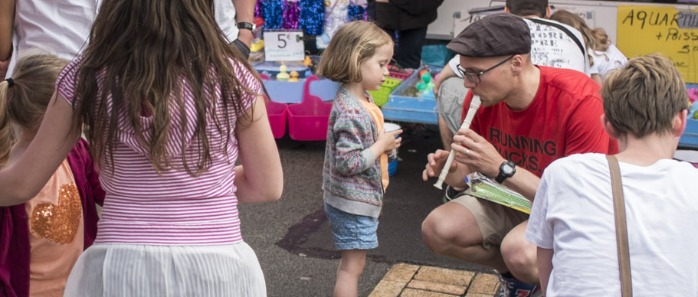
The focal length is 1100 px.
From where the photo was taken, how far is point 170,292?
2254 millimetres

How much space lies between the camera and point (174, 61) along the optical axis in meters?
2.23

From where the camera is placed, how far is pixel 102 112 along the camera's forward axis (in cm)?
222

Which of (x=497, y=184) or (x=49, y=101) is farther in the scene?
(x=497, y=184)

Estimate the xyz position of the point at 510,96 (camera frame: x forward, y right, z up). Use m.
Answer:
(3.84, 0.54, 0.18)

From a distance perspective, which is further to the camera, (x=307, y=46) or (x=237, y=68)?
(x=307, y=46)

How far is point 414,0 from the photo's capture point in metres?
7.45

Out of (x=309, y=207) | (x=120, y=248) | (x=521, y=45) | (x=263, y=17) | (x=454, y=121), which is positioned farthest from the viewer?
(x=263, y=17)

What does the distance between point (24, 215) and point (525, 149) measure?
190cm

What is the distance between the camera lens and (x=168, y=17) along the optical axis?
2.21m

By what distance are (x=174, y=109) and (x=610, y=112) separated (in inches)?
48.2

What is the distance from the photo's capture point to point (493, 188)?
391 cm

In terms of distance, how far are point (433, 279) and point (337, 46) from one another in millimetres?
1387

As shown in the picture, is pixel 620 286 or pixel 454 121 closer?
pixel 620 286

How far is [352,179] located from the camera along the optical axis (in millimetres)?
3890

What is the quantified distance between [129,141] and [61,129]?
145 mm

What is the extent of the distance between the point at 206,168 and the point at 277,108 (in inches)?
189

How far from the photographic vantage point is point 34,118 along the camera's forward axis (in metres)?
2.57

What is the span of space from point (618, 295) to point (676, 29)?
5064 millimetres

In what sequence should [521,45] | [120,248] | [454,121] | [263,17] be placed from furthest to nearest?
[263,17], [454,121], [521,45], [120,248]

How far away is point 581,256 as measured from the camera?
2.77 meters

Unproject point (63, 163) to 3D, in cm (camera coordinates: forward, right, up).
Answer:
(279, -74, -4)

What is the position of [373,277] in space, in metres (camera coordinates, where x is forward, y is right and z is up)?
(4.90, 0.11, -0.57)
